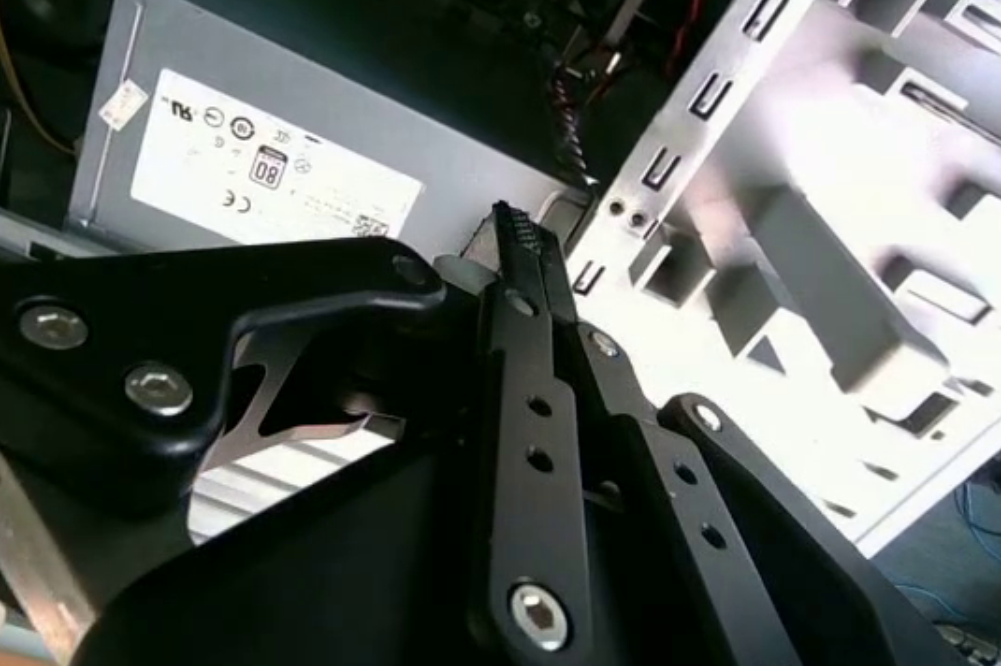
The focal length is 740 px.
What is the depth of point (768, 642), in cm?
7.3
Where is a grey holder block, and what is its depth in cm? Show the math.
Pixel: (887, 365)
Opposite edges: (812, 331), (871, 278)
Size in pixels = √((871 − 812)² + (331 − 278)²) = 79 px
True size ≈ 3.0 cm
Depth = focal length × true size ÷ size in pixels = 740 × 3.0 ÷ 79 = 28.1 cm
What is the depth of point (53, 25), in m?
0.341
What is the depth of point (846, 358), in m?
0.273
